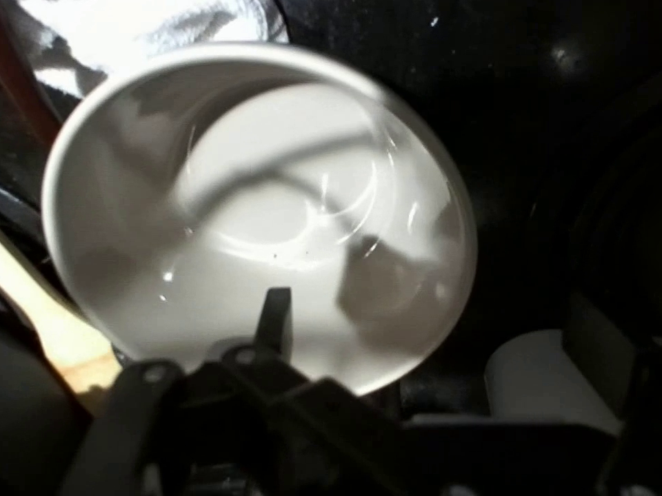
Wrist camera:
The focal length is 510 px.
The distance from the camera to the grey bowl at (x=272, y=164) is 0.236 m.
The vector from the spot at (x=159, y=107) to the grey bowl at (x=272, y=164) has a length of 0.060 m.
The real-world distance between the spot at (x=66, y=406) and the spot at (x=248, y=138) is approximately 0.205 m.
